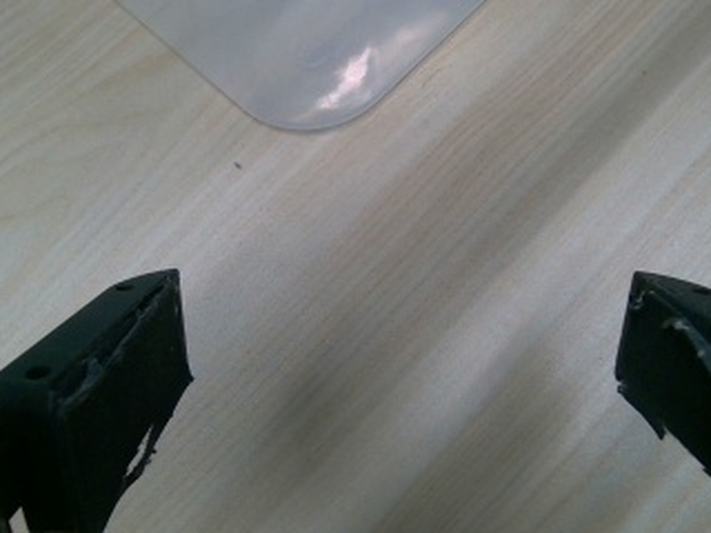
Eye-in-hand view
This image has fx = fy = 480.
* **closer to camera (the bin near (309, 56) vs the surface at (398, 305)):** the surface at (398, 305)
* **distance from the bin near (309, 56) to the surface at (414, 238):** 6.9 centimeters
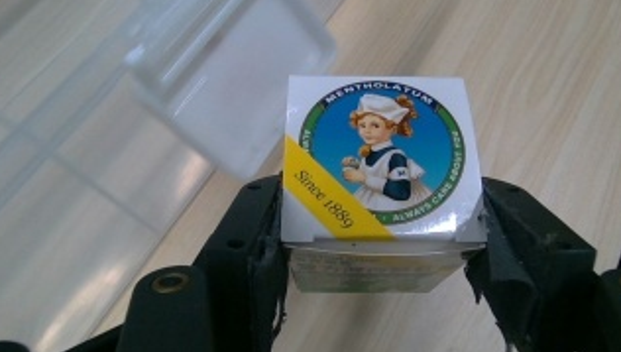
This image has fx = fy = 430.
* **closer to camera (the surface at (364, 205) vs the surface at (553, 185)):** the surface at (364, 205)
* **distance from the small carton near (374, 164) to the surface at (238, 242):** 3.0 centimeters
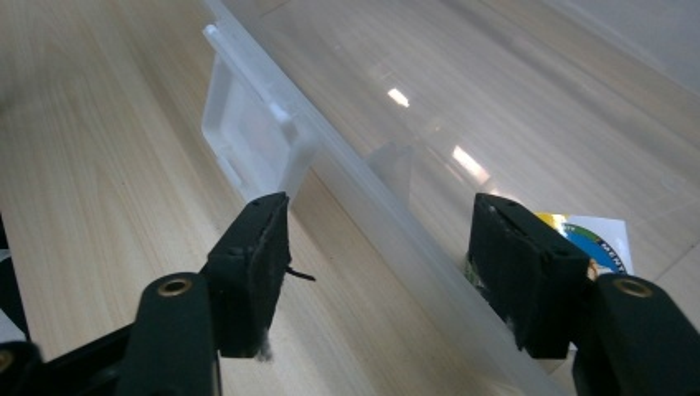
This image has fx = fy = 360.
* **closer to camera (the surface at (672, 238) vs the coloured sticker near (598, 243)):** the coloured sticker near (598, 243)
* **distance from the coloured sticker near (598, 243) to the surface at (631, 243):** 8.8 centimeters
